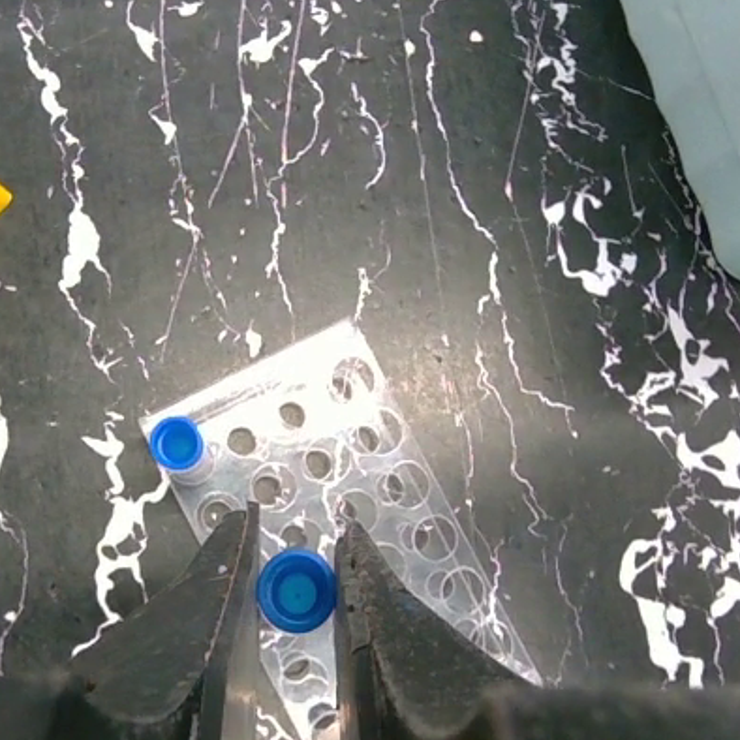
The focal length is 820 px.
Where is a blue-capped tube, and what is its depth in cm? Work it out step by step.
Position in the image: (295, 590)
Edge pixels: (296, 549), (296, 633)
Span in the image = 633 - 549 = 84 px
True span ≈ 1.4 cm
Distance = focal length · true span / span in the image = 820 · 1.4 / 84 = 13.7 cm
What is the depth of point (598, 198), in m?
0.31
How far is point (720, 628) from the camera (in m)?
0.30
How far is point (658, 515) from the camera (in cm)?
30.1
